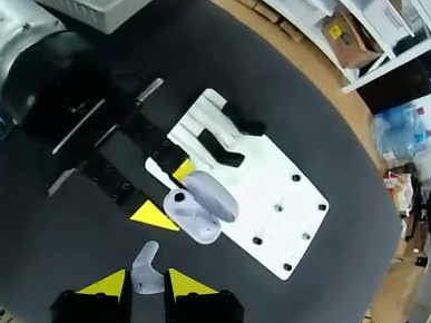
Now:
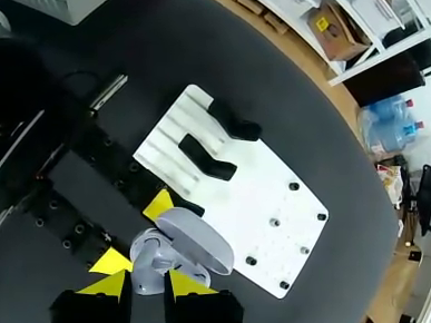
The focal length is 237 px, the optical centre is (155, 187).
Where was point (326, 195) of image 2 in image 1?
[327, 188]
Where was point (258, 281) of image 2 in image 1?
[264, 261]
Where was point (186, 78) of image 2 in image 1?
[205, 82]
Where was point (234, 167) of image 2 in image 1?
[242, 157]
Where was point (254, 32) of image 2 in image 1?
[264, 43]
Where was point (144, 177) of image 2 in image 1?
[174, 151]
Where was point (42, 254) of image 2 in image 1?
[76, 226]
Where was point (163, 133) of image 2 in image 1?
[184, 127]
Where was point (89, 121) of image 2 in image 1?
[136, 110]
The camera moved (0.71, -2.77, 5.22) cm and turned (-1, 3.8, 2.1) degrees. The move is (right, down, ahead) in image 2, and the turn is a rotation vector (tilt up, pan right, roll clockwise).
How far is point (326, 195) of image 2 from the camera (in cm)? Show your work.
Match in image 1: (327, 188)
Lens distortion: too large to triangulate
Depth by eye ≈ 31.0 cm
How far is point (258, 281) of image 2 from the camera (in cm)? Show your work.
Match in image 1: (264, 261)
Lens distortion: too large to triangulate
Depth by eye ≈ 28.4 cm
